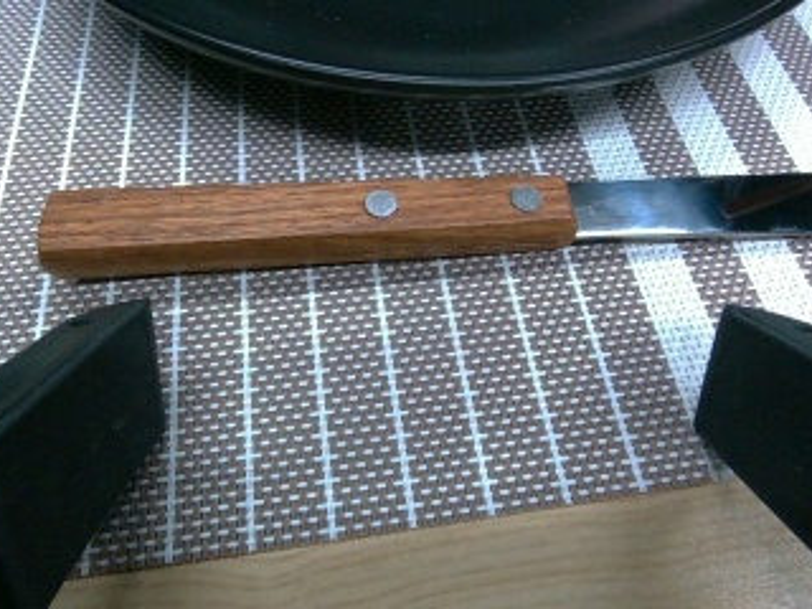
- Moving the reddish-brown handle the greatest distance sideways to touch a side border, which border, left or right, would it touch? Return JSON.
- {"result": "right"}
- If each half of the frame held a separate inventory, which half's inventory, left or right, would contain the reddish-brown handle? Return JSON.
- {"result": "left"}
